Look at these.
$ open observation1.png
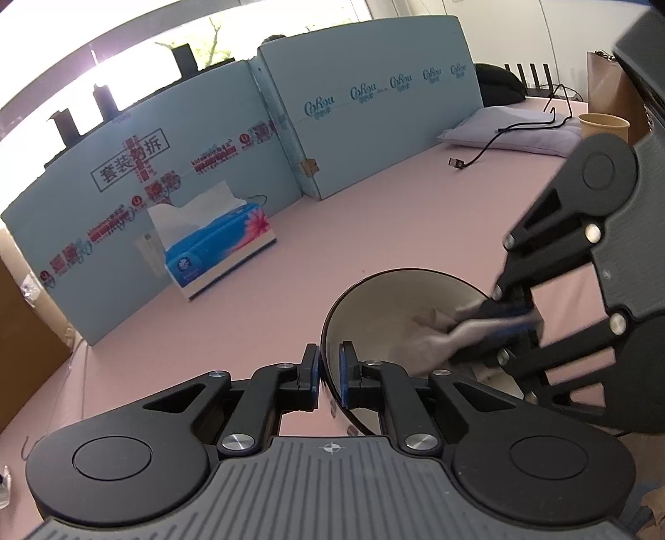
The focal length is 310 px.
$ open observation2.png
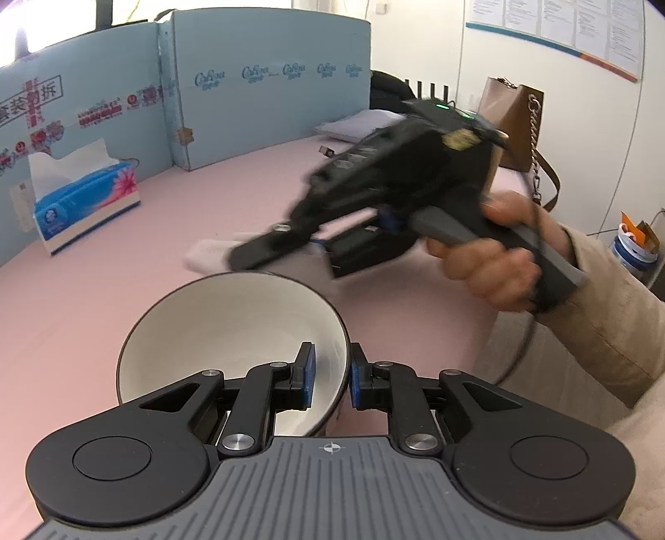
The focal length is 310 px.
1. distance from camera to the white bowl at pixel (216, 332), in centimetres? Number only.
16.7
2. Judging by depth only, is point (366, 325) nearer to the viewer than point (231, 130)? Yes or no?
Yes
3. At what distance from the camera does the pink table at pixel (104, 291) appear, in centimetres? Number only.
23.6
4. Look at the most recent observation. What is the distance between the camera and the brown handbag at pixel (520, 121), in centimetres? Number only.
45.7
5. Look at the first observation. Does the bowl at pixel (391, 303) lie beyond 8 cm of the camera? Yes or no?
Yes
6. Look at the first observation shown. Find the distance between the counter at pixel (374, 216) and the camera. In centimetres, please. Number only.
41.2
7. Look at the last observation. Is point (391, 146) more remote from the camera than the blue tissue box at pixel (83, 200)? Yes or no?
No
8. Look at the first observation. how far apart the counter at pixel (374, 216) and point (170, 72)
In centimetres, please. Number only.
49.4
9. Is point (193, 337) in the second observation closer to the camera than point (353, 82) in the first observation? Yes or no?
Yes
